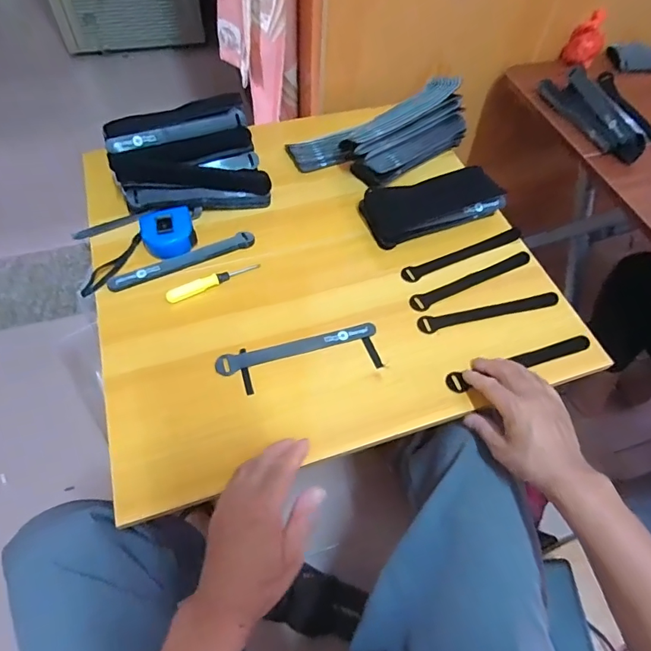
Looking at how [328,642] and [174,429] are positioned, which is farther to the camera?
[328,642]

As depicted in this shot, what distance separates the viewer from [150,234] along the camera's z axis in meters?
0.602

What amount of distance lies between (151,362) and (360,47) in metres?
0.647

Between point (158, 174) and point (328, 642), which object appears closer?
point (158, 174)

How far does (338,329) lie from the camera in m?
0.572

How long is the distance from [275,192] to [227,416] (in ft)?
1.212

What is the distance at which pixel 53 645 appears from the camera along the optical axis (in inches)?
15.07

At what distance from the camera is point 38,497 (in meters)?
0.922

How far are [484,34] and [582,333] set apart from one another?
59.9 centimetres

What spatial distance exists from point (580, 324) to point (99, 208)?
0.685 m

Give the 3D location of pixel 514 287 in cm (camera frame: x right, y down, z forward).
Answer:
(25.9, -5.2, 61.9)

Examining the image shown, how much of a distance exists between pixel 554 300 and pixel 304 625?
0.666 m

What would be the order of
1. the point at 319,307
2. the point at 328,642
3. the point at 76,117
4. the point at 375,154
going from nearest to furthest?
the point at 319,307 < the point at 375,154 < the point at 328,642 < the point at 76,117

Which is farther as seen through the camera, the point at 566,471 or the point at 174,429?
the point at 174,429

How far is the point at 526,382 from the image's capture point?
1.629 feet

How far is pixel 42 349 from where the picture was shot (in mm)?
1022

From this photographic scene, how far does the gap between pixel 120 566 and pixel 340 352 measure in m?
0.316

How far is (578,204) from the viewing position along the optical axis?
879 mm

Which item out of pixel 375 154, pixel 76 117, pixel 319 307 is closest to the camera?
pixel 319 307

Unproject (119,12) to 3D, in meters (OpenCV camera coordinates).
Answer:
(-0.736, -1.116, 1.614)

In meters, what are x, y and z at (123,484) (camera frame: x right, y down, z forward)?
(-0.200, 0.157, 0.448)

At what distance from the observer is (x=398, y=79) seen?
2.743 feet

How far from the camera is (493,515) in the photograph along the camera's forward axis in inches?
19.40
